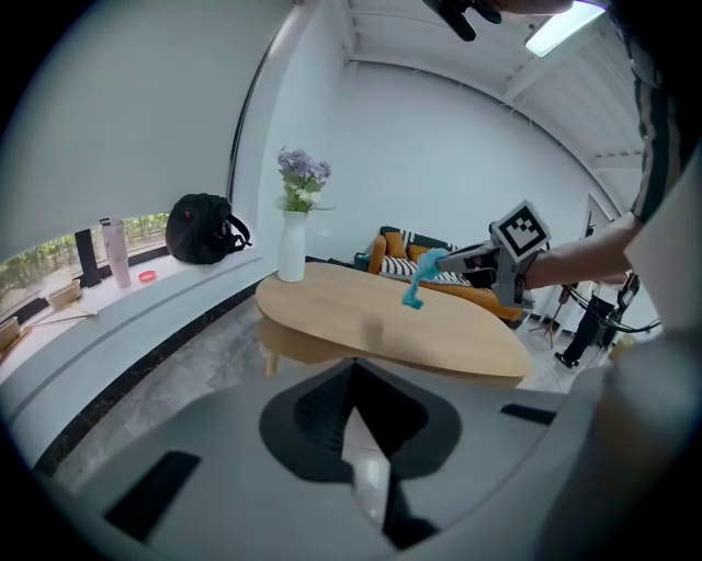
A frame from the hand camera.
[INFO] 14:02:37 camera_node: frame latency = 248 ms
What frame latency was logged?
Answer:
The logged frame latency was 248 ms.
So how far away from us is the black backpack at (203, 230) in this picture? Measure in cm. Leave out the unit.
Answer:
59
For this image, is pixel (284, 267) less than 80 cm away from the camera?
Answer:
yes
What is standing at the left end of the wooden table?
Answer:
It is a white vase holding flowers.
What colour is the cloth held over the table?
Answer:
Light blue
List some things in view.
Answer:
Table, flower vase, backpack, sofa, tumbler, gripper, blue cloth
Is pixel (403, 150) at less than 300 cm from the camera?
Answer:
yes
